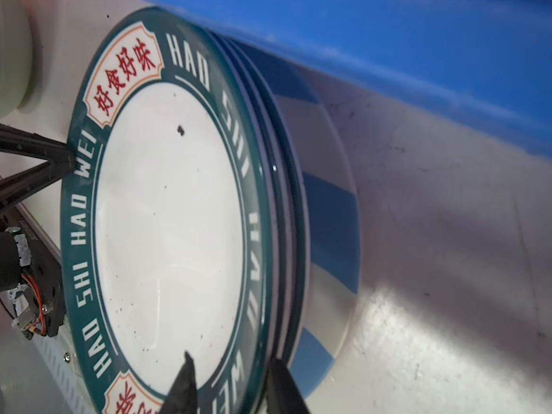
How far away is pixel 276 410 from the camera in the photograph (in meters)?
0.077

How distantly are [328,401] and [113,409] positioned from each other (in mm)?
122

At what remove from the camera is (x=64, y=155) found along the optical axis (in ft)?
0.640

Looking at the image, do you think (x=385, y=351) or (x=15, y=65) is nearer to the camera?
(x=385, y=351)

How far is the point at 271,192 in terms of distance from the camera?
0.302 feet

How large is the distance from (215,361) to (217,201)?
0.067m

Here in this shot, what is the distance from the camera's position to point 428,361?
0.137 m

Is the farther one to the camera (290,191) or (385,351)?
(385,351)

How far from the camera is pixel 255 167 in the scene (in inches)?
3.61

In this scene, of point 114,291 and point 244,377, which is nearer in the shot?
point 244,377

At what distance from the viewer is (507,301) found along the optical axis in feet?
0.403

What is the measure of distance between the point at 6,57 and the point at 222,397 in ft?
1.105

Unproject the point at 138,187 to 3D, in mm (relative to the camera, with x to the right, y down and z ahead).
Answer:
(-82, -11, 181)

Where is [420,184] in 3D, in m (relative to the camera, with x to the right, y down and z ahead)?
(0.054, -0.008, 0.132)

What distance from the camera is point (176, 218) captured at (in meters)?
0.165

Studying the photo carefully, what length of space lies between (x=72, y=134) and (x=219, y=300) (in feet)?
0.489

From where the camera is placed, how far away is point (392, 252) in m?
0.140

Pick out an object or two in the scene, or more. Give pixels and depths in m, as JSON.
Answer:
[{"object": "blue plastic bin", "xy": [386, 10], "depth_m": 0.043}, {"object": "teal-rimmed lettered plate", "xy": [169, 217], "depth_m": 0.168}]
